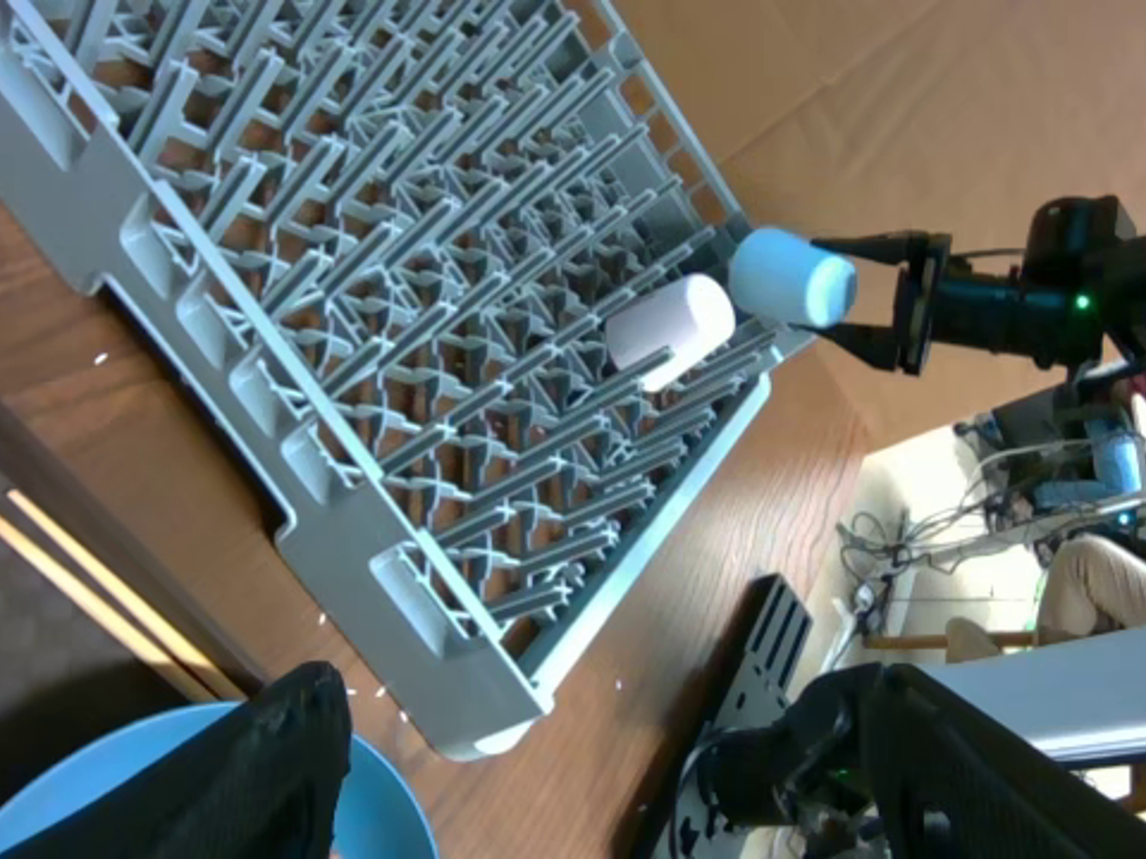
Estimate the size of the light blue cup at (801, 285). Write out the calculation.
Physical span ≈ 10.0 cm
Endpoints: (735, 259), (848, 304)
Span in pixels = √((848 - 735)² + (304 - 259)²) = 122 px
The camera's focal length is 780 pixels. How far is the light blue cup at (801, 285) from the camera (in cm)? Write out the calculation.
Depth = focal length · physical span / span in pixels = 780 · 10.0 / 122 = 63.9 cm
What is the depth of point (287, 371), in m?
0.340
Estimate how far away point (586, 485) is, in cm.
57.9
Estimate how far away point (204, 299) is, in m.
0.350
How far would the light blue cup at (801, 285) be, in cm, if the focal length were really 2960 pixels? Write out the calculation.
Depth = focal length · physical span / span in pixels = 2960 · 10.0 / 122 = 242.6 cm
